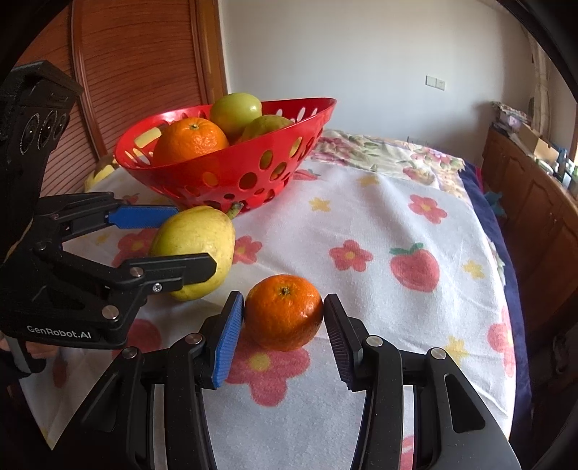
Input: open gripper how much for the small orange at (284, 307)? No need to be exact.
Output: 4cm
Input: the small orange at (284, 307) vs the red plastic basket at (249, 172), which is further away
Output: The red plastic basket
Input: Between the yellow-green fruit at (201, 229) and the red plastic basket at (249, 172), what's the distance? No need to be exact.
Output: 5cm
